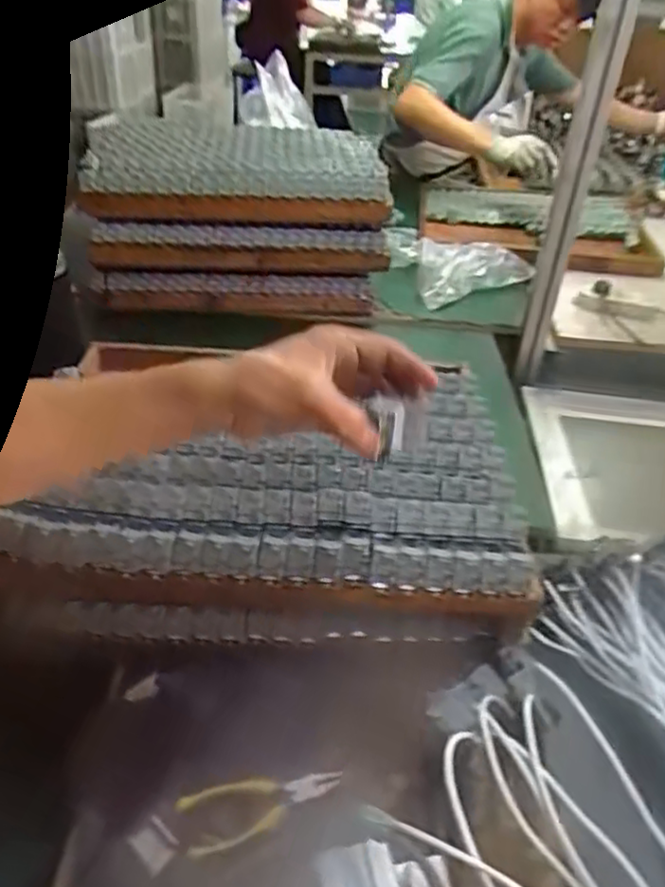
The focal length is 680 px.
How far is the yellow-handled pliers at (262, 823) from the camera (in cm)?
54.4
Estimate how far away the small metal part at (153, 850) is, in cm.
50.6
